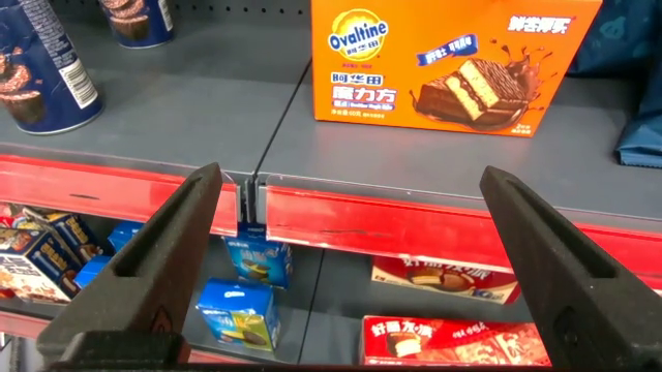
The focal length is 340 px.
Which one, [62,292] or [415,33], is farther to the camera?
[62,292]

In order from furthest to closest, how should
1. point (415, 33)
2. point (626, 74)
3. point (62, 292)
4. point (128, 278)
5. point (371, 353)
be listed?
point (62, 292) → point (371, 353) → point (626, 74) → point (415, 33) → point (128, 278)

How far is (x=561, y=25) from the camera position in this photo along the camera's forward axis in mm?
224

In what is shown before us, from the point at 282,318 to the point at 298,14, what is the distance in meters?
0.496

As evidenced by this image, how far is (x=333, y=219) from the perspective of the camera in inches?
9.54

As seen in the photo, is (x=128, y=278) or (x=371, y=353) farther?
(x=371, y=353)

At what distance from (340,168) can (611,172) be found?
20.2cm

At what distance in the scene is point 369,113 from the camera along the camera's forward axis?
0.922 ft

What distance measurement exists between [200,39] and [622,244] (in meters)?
0.459

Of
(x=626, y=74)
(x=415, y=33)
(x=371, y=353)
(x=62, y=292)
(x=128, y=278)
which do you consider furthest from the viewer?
(x=62, y=292)

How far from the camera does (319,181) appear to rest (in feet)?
0.789

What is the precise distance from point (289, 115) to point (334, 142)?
0.181 ft

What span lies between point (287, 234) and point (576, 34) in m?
0.245

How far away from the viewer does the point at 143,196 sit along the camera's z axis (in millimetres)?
259

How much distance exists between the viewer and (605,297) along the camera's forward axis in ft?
0.231

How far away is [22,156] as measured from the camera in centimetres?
26.9

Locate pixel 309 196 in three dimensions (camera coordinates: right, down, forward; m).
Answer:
(-0.013, 0.008, 0.237)

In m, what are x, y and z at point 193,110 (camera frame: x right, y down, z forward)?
(-0.122, -0.069, 0.306)

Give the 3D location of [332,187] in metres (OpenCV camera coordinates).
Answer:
(0.003, 0.001, 0.241)

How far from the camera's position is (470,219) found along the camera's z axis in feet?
0.744

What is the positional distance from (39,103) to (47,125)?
1.8cm

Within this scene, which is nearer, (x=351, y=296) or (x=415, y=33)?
(x=415, y=33)

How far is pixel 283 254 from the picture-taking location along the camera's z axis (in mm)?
592
